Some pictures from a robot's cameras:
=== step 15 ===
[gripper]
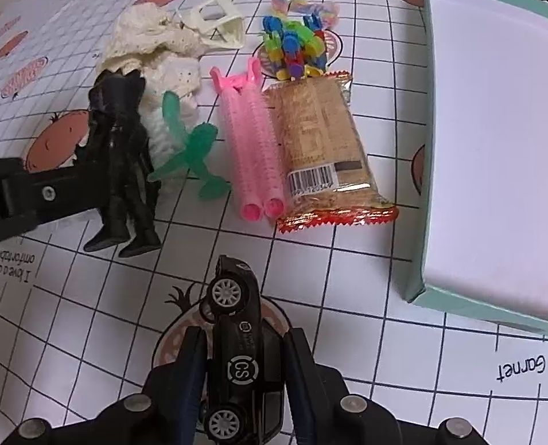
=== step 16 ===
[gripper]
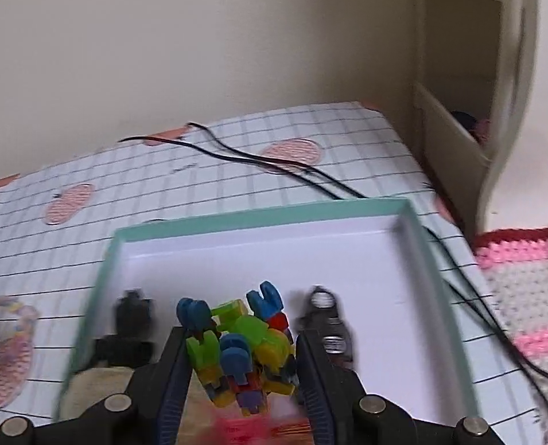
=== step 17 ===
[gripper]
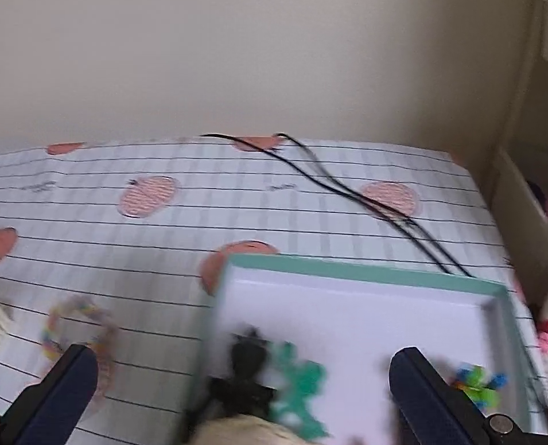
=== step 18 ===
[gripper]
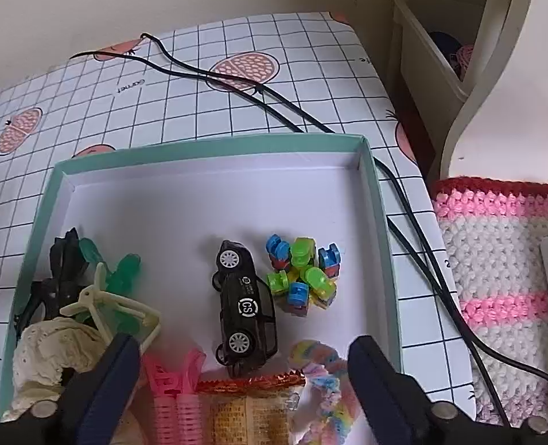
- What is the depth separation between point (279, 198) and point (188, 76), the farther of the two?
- About 3.2 in.
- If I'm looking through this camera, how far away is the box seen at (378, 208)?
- About 7.8 in.
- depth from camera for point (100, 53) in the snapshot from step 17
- About 16.2 in.
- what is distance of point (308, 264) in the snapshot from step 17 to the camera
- About 10.4 in.
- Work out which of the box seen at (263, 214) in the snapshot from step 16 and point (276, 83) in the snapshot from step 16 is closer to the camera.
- The box seen at (263, 214) in the snapshot from step 16.
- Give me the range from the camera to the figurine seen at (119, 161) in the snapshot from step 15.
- About 5.7 in.
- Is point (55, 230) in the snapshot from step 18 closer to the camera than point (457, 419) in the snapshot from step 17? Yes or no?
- No.
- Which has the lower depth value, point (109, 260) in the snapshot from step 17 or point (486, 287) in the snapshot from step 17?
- Point (486, 287) in the snapshot from step 17.
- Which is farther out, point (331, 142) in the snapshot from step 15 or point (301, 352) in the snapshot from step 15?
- Point (331, 142) in the snapshot from step 15.
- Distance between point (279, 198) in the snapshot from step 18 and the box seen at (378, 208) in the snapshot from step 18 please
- About 2.7 in.
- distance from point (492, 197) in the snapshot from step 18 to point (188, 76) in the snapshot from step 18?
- About 11.3 in.
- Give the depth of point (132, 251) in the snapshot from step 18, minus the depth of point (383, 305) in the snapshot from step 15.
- 2.9 in.
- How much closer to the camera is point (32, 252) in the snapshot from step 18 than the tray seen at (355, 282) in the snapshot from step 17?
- 2.5 in.
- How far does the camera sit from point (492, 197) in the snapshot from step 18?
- About 9.0 in.
